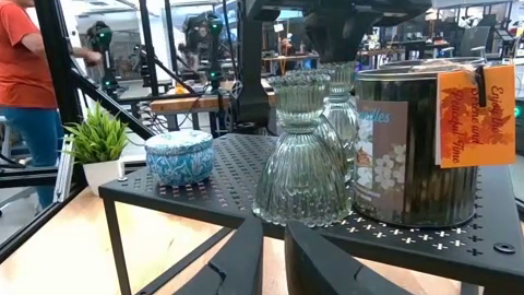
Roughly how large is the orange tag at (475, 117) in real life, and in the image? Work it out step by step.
True size ~ 4.2 cm
Opposite edges: (475, 83), (475, 165)
Size in the image = 165 - 83 = 82 px
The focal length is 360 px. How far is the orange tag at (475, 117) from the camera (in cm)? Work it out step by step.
Depth = focal length * true size / size in the image = 360 * 4.2 / 82 = 18.4 cm
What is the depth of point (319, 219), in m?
0.23
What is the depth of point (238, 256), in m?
0.08
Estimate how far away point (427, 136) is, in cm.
19.2
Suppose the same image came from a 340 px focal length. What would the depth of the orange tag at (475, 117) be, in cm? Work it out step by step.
Depth = focal length * true size / size in the image = 340 * 4.2 / 82 = 17.4 cm
